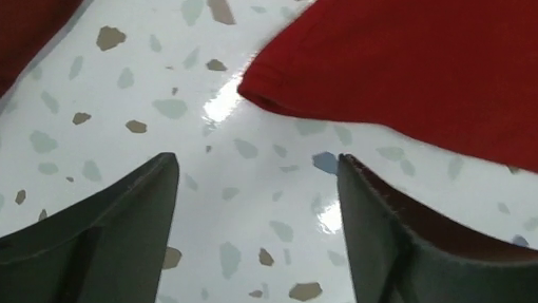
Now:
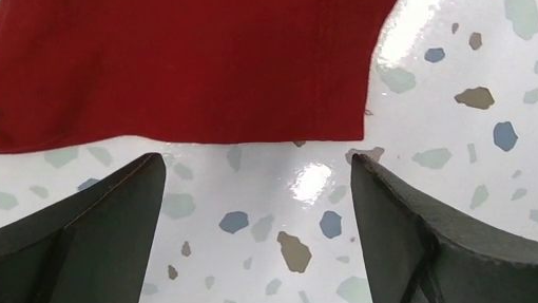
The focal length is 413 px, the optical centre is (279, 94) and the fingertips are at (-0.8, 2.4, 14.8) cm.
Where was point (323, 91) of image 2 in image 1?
out of view
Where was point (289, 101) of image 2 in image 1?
[524, 133]
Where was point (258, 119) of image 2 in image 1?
[494, 140]
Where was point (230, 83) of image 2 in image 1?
[485, 104]
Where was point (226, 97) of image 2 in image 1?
[477, 115]
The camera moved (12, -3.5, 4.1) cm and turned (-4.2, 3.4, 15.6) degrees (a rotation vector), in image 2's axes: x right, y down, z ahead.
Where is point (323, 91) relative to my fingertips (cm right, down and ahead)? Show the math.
Match in image 1: out of view, so can't triangulate
Depth by eye ≈ 19.7 cm
Right of the camera = (x - centre x) * depth / focal length = (323 - 279) * 19.7 / 413 = 2.1 cm
Down from the camera = (y - centre y) * depth / focal length = (91 - 94) * 19.7 / 413 = -0.1 cm
From the fingertips = (right, down, depth) - fingertips = (2.1, -0.1, 19.7) - (-0.8, 2.4, 14.8) = (2.9, -2.5, 4.9) cm
Would closing now pinch that exact spot? no
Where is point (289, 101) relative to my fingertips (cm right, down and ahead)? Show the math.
Match in image 1: (524, 133)
Lens distortion: small
Without the rotation = (524, 133) rotated by (4.2, -3.4, -15.6) degrees = (490, 40)
Disparity in x = 490 - 289 = 201 px
Pixels from centre = 490 - 279 = 211 px
Depth = (focal length * move right - pixels from centre * move ahead) / disparity = (413 * 12 - 211 * 4.1) / 201 = (4956 - 865.1) / 201 = 4090.9 / 201 = 20.4 cm
Right of the camera = (x - centre x) * depth / focal length = (289 - 279) * 20.4 / 413 = 0.5 cm
Down from the camera = (y - centre y) * depth / focal length = (101 - 94) * 20.4 / 413 = 0.3 cm
From the fingertips = (right, down, depth) - fingertips = (0.5, 0.3, 20.4) - (-0.8, 2.4, 14.8) = (1.3, -2.1, 5.6) cm
Would closing now pinch that exact spot? no
